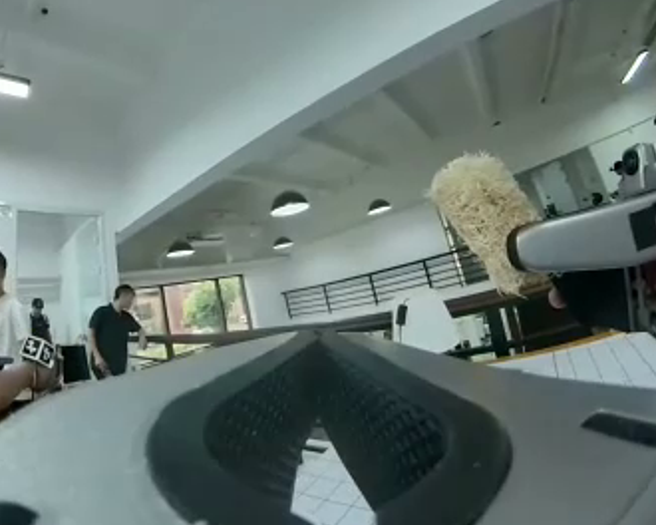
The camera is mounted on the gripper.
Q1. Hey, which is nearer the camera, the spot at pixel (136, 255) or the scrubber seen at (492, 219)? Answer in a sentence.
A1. The scrubber seen at (492, 219) is nearer.

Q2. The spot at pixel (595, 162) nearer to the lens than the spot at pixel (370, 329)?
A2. no

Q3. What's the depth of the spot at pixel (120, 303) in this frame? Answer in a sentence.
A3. It's 2.80 meters away.

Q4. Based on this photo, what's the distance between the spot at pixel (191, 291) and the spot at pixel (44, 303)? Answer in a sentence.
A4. I'd say 4.76 meters.

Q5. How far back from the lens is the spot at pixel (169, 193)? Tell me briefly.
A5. Around 2.32 meters.

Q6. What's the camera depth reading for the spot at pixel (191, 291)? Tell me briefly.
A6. About 7.36 meters from the camera.

